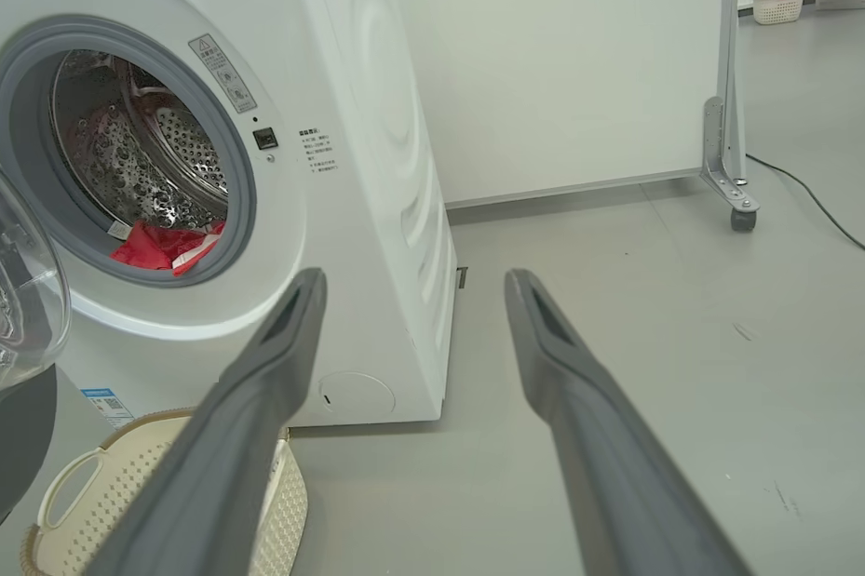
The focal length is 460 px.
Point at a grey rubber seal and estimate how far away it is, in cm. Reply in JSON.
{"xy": [76, 223], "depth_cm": 57.0}
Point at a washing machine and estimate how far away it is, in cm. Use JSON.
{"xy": [151, 51], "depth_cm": 41.0}
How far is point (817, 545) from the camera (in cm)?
37.6
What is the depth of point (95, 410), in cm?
84.9
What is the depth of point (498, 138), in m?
0.961
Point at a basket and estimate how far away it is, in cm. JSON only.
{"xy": [776, 9], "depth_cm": 185.8}
